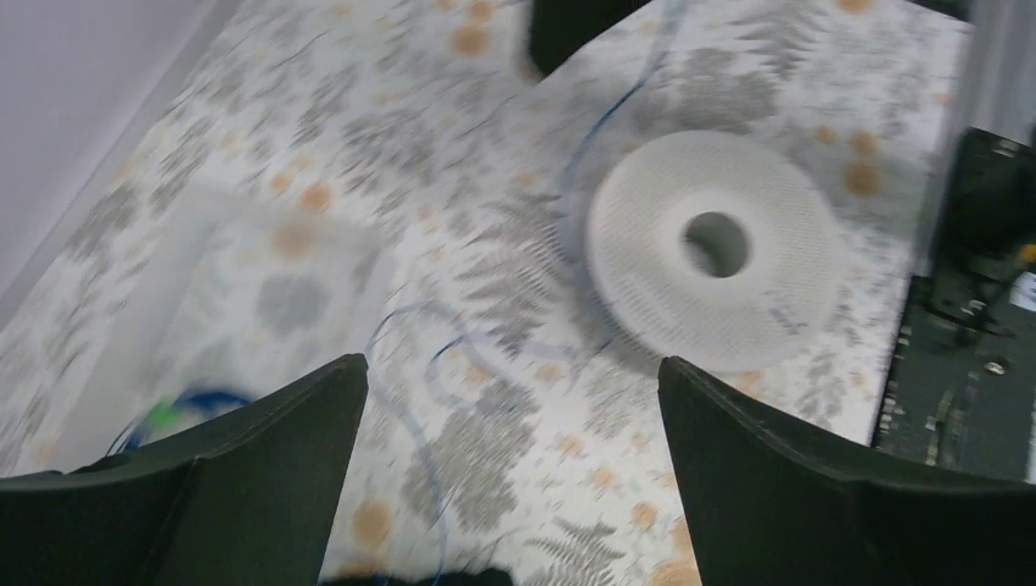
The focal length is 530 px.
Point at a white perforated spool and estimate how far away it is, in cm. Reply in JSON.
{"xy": [739, 320], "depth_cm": 39.0}
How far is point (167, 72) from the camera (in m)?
0.51
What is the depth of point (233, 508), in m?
0.08
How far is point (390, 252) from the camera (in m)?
0.47
